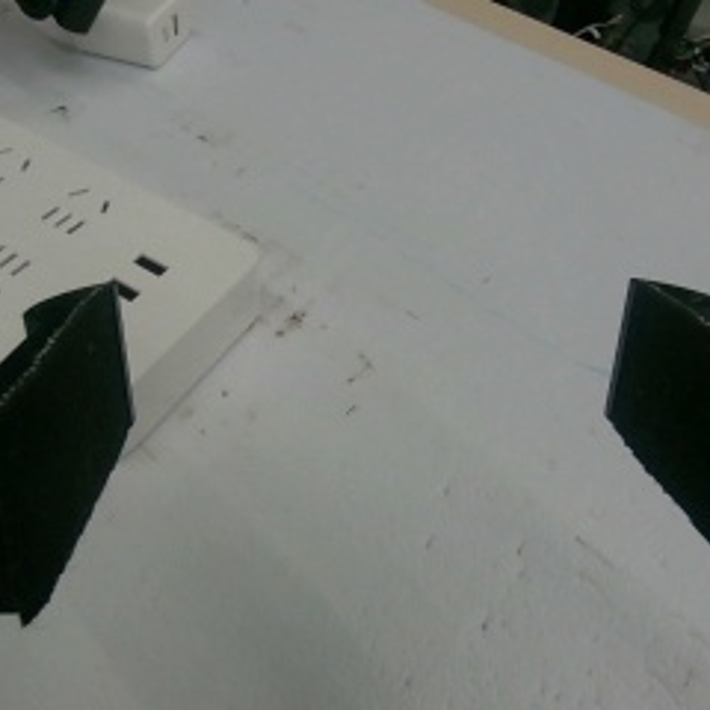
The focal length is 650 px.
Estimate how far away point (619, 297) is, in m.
0.267
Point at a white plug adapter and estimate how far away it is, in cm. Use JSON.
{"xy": [137, 34], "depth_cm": 33.8}
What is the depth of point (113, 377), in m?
0.107
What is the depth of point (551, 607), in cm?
18.7
